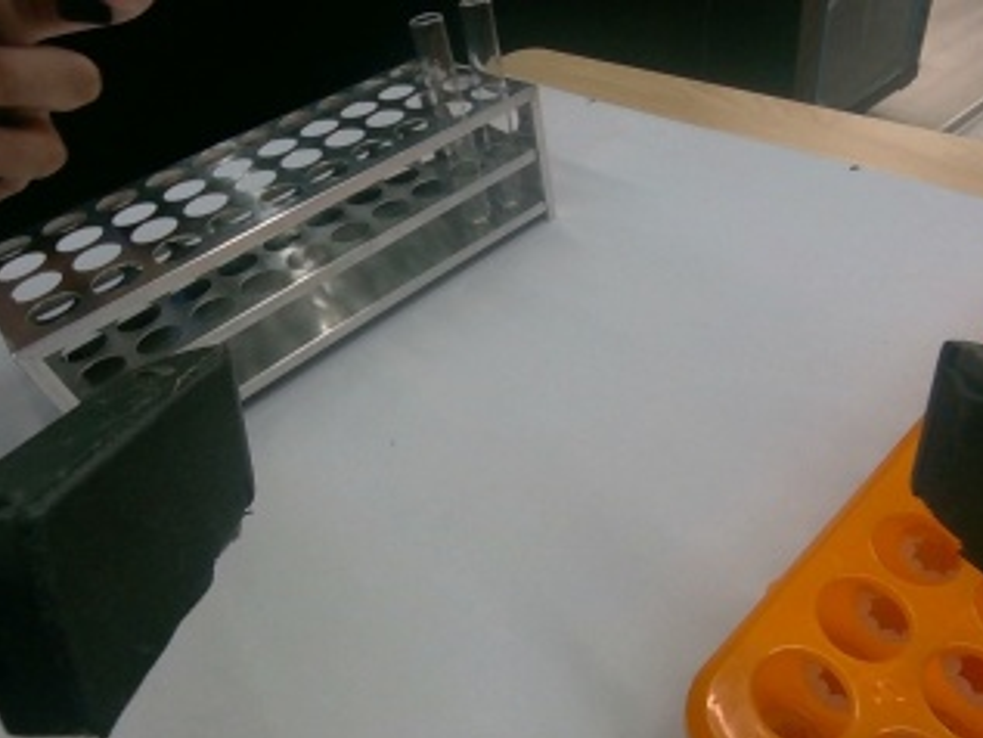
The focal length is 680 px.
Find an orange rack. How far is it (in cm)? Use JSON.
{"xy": [888, 652], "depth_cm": 13.6}
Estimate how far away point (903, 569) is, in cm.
14.8
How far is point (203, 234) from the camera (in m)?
0.264
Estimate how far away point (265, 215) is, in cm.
26.9
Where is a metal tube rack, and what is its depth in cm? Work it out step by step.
Position in the image: (299, 221)
Edge pixels: (21, 364), (541, 130)
Apparent size = sqrt((541 - 21)^2 + (364 - 130)^2) = 570 px
Real size ≈ 24.2 cm
Distance = focal length * real size / apparent size = 680 * 24.2 / 570 = 28.9 cm
